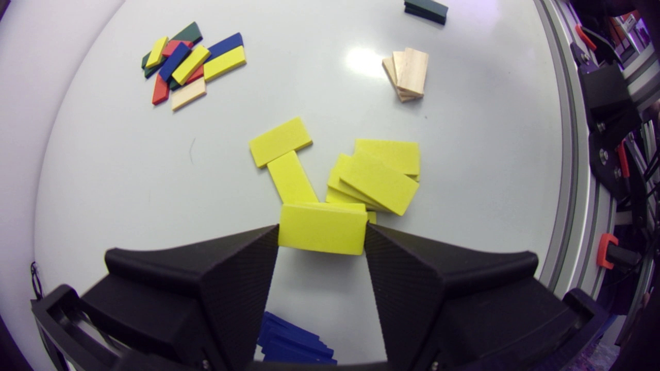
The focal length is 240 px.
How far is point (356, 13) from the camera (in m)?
0.184
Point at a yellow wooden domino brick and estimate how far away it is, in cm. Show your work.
Position in the image: (287, 174)
Edges: (277, 189), (306, 175)
Span in pixels = √((306 − 277)² + (189 − 175)²) = 32 px
Actual span ≈ 2.1 cm
Depth = focal length × actual span ÷ span in pixels = 240 × 2.1 ÷ 32 = 15.8 cm
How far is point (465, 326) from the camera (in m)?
0.039
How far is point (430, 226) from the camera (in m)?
0.139
